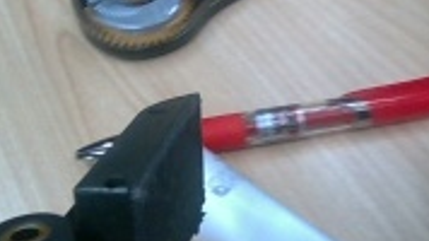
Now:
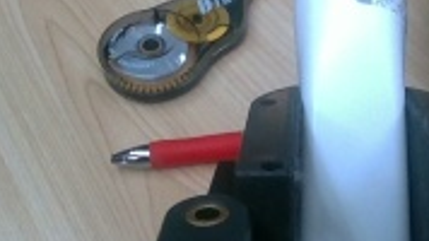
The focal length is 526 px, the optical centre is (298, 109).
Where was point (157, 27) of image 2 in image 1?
out of view
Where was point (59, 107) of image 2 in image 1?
[23, 62]
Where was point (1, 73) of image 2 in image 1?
out of view
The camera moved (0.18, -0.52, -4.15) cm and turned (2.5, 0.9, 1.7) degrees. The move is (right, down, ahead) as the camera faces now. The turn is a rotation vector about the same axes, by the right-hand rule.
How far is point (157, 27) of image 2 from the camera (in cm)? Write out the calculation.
Match in image 1: out of view, so can't triangulate
Estimated depth ≈ 25.0 cm
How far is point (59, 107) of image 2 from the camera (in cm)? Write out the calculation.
Match in image 1: (23, 62)
Lens distortion: small
Corrected for the turn = (23, 62) rotated by (-2.5, -0.9, -1.7) degrees = (12, 93)
Shift in x = 12 - 59 = -47 px
Pixels from centre = 12 - 298 = -286 px
Depth = (focal length × move right - pixels from centre × move ahead) / shift = (526 × 0.18 - (-286) × (-4.15)) / (-47) = (94.68 - 1186.9) / (-47) = -1092.22 / (-47) = 23.2 cm
